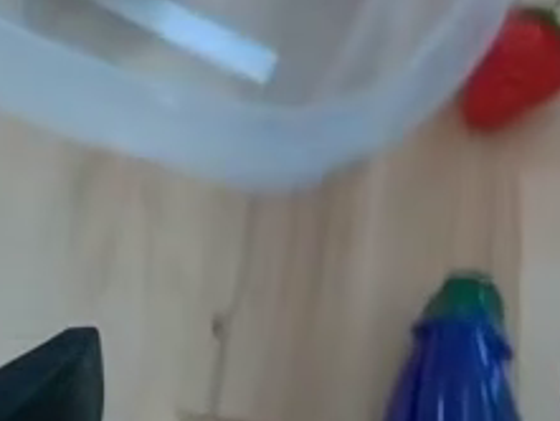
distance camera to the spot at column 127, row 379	201 millimetres
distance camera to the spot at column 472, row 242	231 millimetres
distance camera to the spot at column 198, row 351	207 millimetres
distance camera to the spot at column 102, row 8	248 millimetres
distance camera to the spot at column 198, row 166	185 millimetres
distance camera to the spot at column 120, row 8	249 millimetres
